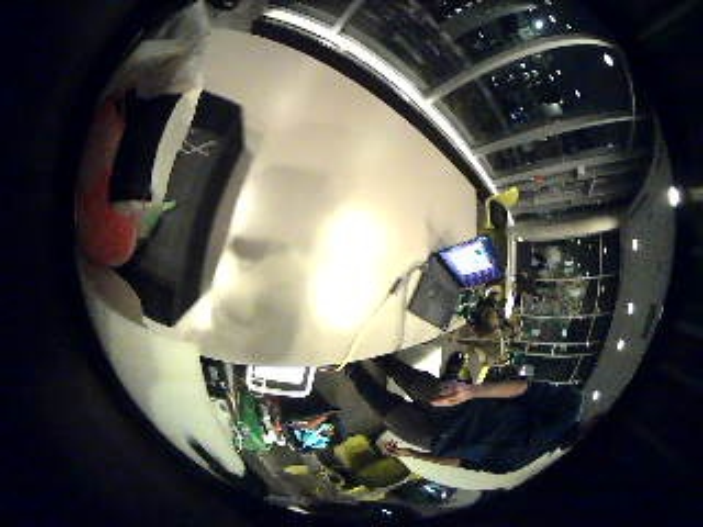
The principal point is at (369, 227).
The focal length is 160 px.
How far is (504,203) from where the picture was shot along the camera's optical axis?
1.903 m

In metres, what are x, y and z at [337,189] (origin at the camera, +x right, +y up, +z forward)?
(-0.100, 0.081, 0.448)

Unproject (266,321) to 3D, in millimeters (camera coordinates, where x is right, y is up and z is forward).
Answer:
(-243, -235, 295)

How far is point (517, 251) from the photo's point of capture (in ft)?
4.816

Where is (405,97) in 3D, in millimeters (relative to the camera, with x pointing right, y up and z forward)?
(327, 1235, 1420)

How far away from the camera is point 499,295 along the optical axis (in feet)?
7.603

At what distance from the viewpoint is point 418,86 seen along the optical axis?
1630 millimetres

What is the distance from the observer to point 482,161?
2529 mm

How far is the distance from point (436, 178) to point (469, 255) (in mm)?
384

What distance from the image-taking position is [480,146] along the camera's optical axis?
2201 mm

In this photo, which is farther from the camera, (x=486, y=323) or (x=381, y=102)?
(x=486, y=323)

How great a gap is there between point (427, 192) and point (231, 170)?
68.6 centimetres

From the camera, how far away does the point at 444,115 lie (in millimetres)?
1877

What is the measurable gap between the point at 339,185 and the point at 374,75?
150.5 centimetres

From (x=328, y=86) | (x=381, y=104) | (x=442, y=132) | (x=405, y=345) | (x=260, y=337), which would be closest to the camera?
(x=260, y=337)

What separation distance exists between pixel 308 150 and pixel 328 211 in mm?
175

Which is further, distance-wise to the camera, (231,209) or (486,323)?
(486,323)

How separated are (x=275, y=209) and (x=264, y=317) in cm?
25.2

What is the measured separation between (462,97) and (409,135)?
215.7 cm

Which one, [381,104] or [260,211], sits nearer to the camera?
[260,211]

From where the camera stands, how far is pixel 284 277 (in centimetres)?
33.9

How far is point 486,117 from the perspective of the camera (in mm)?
2005

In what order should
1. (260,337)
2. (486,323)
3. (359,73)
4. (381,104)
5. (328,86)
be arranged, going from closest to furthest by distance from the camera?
(260,337) → (328,86) → (381,104) → (486,323) → (359,73)
